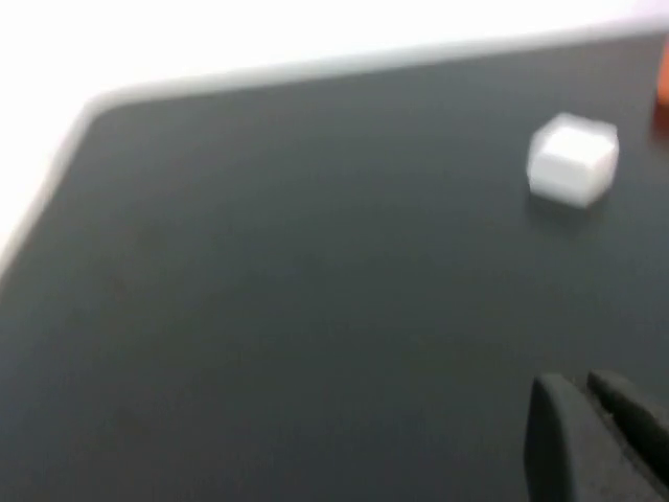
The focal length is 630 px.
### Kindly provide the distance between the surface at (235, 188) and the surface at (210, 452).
22.7 cm

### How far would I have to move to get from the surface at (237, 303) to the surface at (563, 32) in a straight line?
44.1 cm

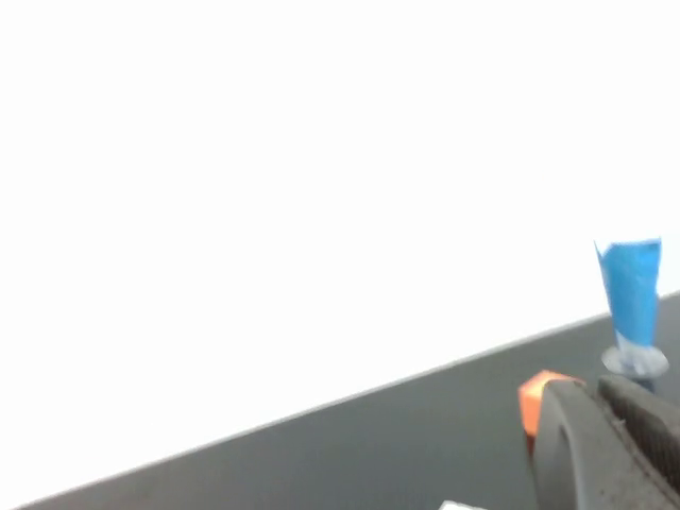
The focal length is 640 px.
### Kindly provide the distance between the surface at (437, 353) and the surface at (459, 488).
20.9 cm

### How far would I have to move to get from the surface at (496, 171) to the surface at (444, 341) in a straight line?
17.8 cm

